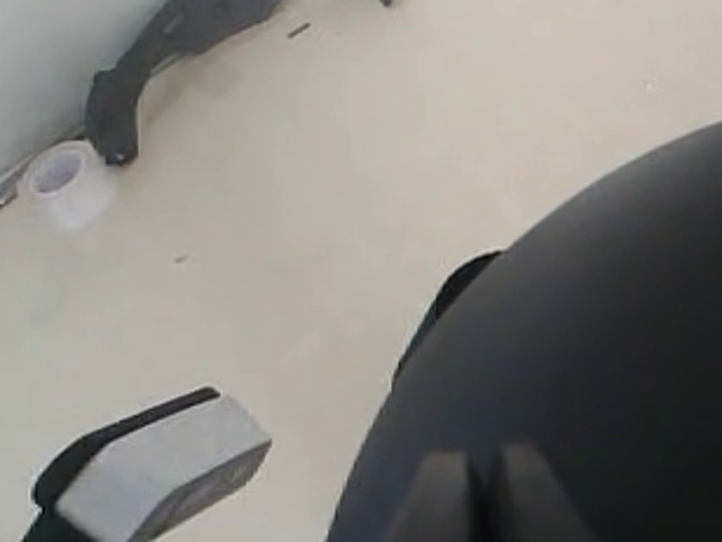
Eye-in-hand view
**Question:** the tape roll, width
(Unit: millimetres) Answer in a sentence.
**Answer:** It's about 49 mm across.

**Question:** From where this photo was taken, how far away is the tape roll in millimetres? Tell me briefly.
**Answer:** Looks like 780 mm.

